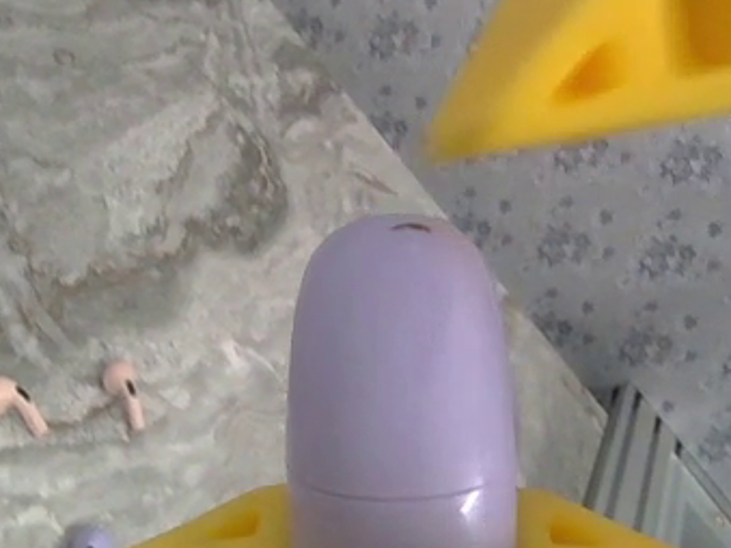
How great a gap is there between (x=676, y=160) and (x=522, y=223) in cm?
14.0

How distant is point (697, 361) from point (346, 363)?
72.1 centimetres

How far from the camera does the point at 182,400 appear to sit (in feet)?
1.363

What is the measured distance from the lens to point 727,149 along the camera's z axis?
0.644 meters

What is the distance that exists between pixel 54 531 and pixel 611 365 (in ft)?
1.781

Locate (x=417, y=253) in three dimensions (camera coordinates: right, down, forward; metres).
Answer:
(0.005, -0.002, 0.077)

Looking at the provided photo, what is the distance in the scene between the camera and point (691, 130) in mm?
648

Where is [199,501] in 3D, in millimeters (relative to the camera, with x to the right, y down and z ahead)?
(-75, 103, 394)

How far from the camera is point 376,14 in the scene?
71.2 cm

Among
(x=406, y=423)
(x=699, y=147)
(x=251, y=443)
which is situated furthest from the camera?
(x=699, y=147)

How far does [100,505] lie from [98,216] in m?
0.150

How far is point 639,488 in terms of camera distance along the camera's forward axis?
67.3 centimetres

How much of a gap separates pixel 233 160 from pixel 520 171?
0.284 meters

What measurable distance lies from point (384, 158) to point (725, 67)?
1.918 ft

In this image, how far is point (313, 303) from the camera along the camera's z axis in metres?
0.076

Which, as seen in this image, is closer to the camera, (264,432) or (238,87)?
(264,432)

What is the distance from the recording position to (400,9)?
70.2 cm

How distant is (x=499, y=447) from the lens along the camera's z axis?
0.233 feet

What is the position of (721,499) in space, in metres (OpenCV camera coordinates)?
(0.319, 0.201, 0.756)

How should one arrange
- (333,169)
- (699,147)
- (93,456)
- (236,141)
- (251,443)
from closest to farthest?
(93,456), (251,443), (236,141), (333,169), (699,147)

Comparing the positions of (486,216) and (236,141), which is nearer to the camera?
(236,141)

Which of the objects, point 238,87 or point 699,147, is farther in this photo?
point 699,147

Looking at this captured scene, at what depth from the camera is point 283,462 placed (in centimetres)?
44.0
